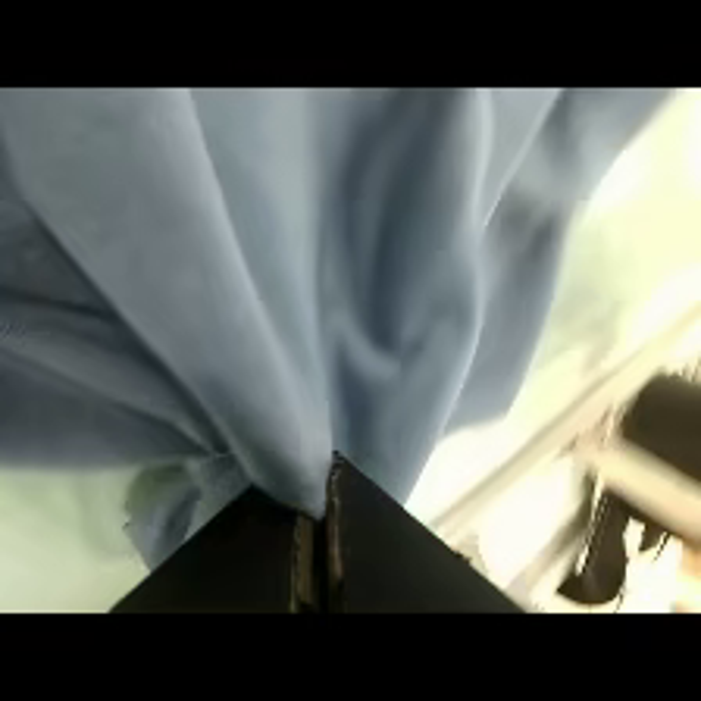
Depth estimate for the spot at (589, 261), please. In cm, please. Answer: 48.9cm.
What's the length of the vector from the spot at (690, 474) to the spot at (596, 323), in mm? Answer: 130mm.
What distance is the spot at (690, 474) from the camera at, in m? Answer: 0.539m.
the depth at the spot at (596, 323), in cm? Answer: 52.6cm.
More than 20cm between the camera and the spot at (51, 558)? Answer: Yes.
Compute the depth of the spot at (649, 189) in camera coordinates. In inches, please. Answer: 20.7in.
